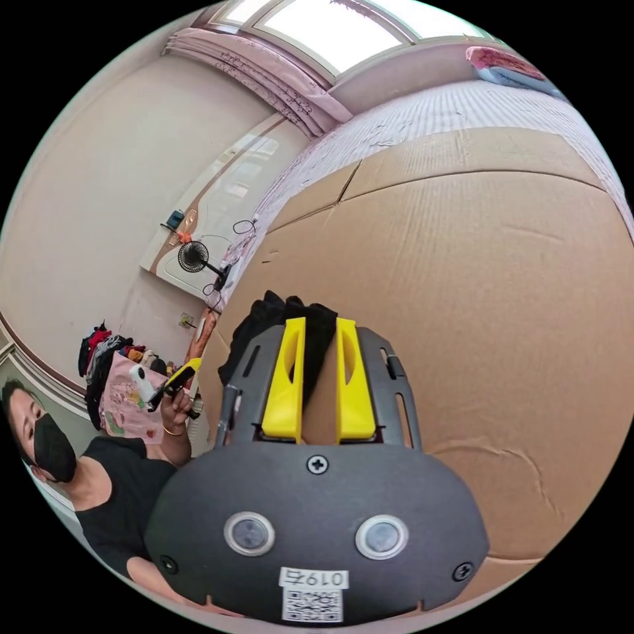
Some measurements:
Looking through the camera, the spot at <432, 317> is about 17.0 cm away.
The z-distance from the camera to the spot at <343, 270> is 29.9 cm.
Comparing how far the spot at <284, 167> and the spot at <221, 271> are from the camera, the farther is the spot at <284, 167>.
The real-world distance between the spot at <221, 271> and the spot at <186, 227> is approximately 49.1 cm.
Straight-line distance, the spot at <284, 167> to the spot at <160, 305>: 163.2 cm.
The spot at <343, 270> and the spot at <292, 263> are 20.1 cm apart.
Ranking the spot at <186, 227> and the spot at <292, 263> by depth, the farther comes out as the spot at <186, 227>.
